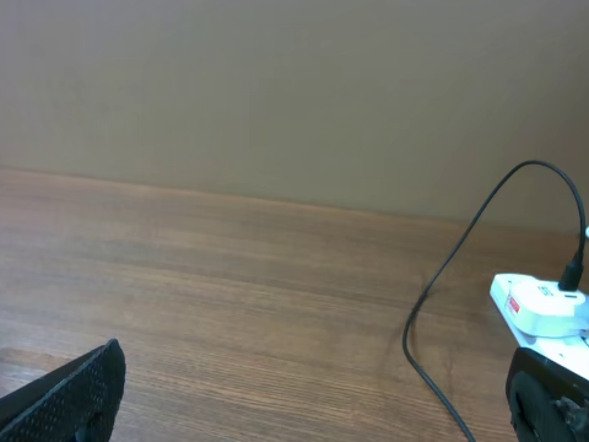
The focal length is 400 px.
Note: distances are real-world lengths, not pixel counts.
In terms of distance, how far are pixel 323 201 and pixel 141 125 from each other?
12.39 inches

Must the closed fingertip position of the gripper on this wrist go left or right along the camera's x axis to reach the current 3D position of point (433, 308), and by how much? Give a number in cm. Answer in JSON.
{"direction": "right", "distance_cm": 13.9}

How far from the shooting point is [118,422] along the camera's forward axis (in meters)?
0.284

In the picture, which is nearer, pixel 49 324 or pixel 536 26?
pixel 49 324

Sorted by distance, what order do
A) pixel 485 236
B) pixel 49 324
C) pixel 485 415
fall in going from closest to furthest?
pixel 485 415 → pixel 49 324 → pixel 485 236

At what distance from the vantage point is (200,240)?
522mm

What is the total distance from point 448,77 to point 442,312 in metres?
0.315

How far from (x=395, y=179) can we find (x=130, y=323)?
407 millimetres

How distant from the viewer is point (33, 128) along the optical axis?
69.5 cm

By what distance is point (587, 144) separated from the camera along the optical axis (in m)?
0.515

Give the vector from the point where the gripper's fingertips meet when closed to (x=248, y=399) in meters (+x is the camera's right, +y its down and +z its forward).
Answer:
(-0.040, 0.101, 0.208)

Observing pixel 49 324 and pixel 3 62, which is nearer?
pixel 49 324

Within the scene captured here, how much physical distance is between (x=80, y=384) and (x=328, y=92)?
21.06 inches

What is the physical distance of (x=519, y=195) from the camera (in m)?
0.565

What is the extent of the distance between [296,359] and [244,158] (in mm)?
374

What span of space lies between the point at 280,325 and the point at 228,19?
0.421 m

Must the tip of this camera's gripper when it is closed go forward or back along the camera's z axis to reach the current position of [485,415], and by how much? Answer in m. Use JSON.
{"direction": "forward", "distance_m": 0.195}

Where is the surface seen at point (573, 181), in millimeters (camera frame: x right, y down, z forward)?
(396, -57, 539)

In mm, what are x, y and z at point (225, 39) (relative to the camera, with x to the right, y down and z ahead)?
(-97, -254, 563)

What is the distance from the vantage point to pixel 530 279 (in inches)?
14.32

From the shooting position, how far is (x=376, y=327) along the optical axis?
37.7cm

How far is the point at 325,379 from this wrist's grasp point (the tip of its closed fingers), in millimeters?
245

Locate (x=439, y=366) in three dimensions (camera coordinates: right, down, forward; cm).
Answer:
(12.4, 12.4, 33.3)

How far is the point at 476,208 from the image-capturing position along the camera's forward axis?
0.586 m

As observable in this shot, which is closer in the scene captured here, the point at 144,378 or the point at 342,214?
the point at 144,378

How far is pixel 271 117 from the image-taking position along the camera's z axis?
0.596 meters

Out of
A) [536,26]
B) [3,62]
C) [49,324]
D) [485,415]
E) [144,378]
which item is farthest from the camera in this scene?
[3,62]
